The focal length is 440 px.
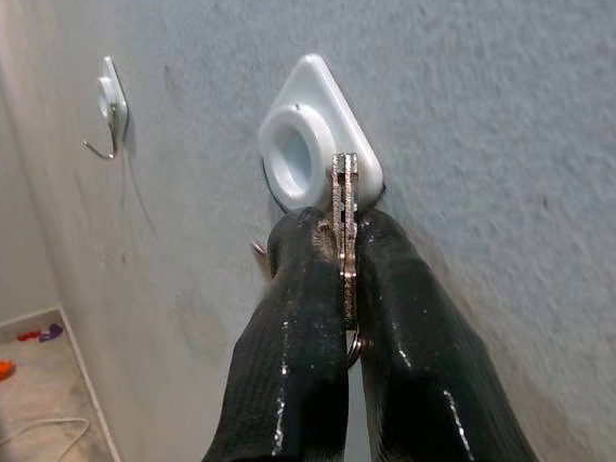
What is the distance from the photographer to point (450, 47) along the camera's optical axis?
0.077 meters

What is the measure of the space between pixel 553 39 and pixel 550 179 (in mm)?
21

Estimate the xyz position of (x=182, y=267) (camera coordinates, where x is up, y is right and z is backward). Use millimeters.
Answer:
(-20, -71, -248)

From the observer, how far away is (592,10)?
0.193 ft

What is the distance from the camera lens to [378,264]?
0.278 feet

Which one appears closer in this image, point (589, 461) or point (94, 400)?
point (589, 461)

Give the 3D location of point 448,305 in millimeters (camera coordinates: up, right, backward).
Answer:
(-13, 25, -78)

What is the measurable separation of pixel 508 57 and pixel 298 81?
58 mm

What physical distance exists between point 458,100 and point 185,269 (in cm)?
19.5

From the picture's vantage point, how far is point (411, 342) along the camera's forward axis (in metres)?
0.067

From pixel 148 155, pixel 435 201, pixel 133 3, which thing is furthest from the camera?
pixel 148 155

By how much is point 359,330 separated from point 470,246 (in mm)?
28

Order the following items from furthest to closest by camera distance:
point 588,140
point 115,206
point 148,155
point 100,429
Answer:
point 100,429 → point 115,206 → point 148,155 → point 588,140

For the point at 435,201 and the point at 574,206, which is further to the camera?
the point at 435,201

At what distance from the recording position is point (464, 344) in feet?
0.234

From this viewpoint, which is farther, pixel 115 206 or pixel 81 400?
pixel 81 400

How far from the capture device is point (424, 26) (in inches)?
3.17

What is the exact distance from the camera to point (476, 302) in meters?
0.083

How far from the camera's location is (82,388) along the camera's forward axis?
50.27 inches

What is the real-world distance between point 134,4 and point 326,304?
20.5cm

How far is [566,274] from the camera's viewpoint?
2.74 inches

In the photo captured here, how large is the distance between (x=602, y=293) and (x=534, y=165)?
0.022 metres

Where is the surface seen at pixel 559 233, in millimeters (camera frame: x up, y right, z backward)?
(0, 40, -69)
